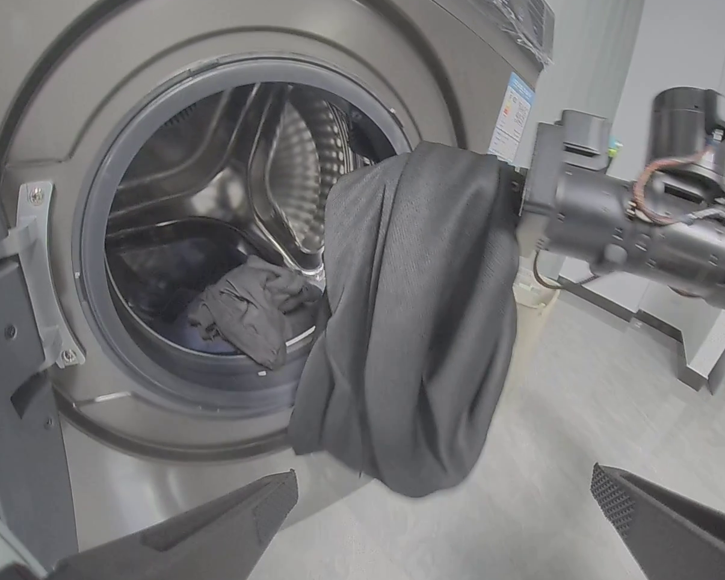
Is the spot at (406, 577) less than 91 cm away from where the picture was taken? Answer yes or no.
Yes
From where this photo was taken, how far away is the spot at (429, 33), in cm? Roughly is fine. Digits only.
23
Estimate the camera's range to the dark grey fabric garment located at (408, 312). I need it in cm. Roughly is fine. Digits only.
17
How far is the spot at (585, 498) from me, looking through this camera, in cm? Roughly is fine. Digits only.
51
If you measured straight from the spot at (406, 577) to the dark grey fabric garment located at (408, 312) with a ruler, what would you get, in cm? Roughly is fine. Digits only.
50
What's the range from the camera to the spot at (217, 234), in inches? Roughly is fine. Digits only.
20
